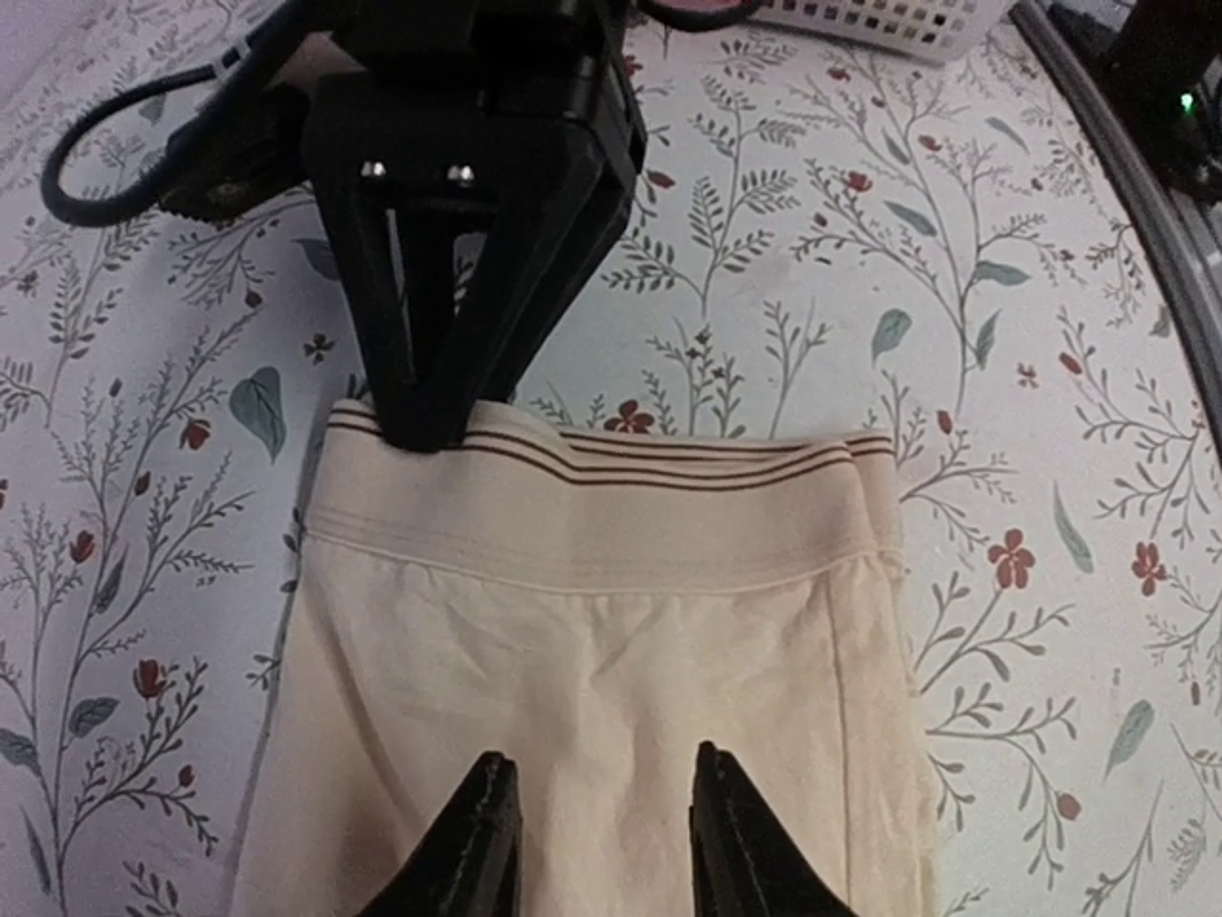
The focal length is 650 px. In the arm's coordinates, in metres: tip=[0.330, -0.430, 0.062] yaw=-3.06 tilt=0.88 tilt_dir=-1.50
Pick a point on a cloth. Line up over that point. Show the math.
Cloth: pixel (575, 602)
Going straight down, the gripper lands at: (604, 764)
Offset right in the picture ≈ -0.007 m
Offset up in the picture ≈ 0.038 m
Picture right, in the arm's axes = (cos(yaw), sin(yaw)) = (cos(-3.06), sin(-3.06)) = (-0.997, -0.082)
Picture up, in the arm's axes = (-sin(yaw), cos(yaw)) = (0.082, -0.997)
Move = offset right × picture right + offset up × picture up = -0.007 × (-0.997, -0.082) + 0.038 × (0.082, -0.997) = (0.010, -0.037) m
Target = tip + move = (0.330, -0.430) + (0.010, -0.037) = (0.340, -0.467) m
Distance to move = √(0.010² + (-0.037)²) = 0.038 m
Lined up before the move (within 0.02 m)? 0.038 ≥ 0.02, so no
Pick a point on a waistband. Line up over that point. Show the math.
Waistband: pixel (537, 505)
Going straight down, the gripper lands at: (604, 764)
Offset right in the picture ≈ -0.016 m
Offset up in the picture ≈ 0.062 m
Picture right, in the arm's axes = (cos(yaw), sin(yaw)) = (cos(-3.06), sin(-3.06)) = (-0.997, -0.082)
Picture up, in the arm's axes = (-sin(yaw), cos(yaw)) = (0.082, -0.997)
Move = offset right × picture right + offset up × picture up = -0.016 × (-0.997, -0.082) + 0.062 × (0.082, -0.997) = (0.021, -0.061) m
Target = tip + move = (0.330, -0.430) + (0.021, -0.061) = (0.351, -0.491) m
Distance to move = √(0.021² + (-0.061)²) = 0.065 m
Lined up before the move (within 0.02 m)? 0.065 ≥ 0.02, so no
